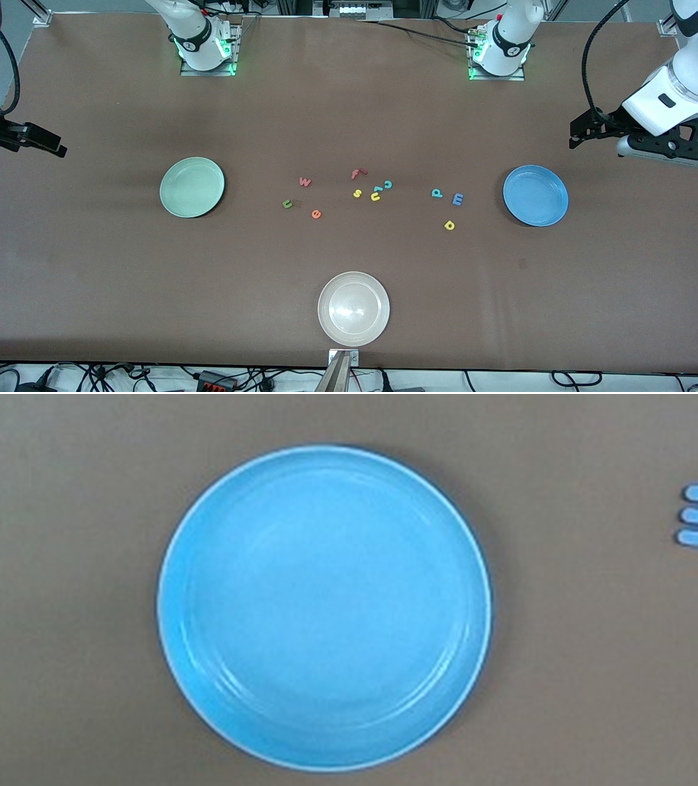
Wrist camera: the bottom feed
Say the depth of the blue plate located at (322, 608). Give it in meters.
Looks like 0.57 meters.
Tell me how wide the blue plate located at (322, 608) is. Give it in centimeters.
20 centimeters or so.
